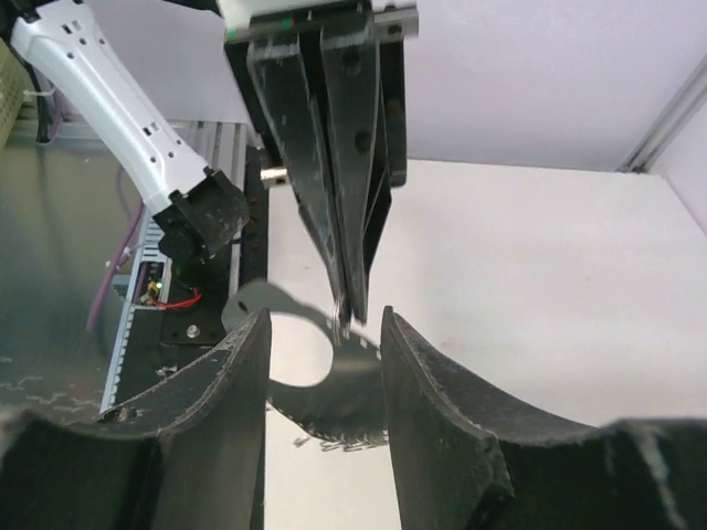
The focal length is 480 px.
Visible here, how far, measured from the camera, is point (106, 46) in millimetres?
428

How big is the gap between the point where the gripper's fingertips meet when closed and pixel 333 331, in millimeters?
424

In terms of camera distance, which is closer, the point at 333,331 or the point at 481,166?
the point at 333,331

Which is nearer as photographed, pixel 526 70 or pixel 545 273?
pixel 545 273

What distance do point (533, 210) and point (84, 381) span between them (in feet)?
2.178

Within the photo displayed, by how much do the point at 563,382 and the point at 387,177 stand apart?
44.7 cm

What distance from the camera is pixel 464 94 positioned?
2.564 feet

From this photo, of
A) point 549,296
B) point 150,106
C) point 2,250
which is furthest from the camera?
point 549,296

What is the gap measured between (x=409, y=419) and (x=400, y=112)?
0.558 ft

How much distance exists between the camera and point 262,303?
0.578 metres

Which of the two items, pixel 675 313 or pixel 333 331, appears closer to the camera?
pixel 333 331

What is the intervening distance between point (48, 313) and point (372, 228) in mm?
448

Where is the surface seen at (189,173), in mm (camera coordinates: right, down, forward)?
(-162, -90, 461)

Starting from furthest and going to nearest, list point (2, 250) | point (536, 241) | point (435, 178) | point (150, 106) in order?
point (435, 178) > point (536, 241) > point (2, 250) > point (150, 106)

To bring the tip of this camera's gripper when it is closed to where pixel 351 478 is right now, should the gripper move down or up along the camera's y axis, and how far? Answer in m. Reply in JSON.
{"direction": "down", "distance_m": 0.194}

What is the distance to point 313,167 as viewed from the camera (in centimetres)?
20.2

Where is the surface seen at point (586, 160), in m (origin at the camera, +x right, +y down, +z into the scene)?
(0.441, -0.198, 0.924)

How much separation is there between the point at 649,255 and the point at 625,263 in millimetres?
49

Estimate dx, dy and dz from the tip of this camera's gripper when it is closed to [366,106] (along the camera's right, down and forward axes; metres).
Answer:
(0.014, -0.080, 0.042)

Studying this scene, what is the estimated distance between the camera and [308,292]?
597 millimetres

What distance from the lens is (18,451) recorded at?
0.100 feet

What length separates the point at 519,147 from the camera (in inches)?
34.66

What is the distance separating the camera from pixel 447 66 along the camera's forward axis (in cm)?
73.8

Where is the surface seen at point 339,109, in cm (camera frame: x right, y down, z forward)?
(-0.6, -6.2, 19.1)

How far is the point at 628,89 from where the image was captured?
80.6 cm

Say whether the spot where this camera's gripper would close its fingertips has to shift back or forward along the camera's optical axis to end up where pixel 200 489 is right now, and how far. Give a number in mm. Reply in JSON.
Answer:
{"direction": "back", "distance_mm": 86}

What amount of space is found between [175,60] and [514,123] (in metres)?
0.564
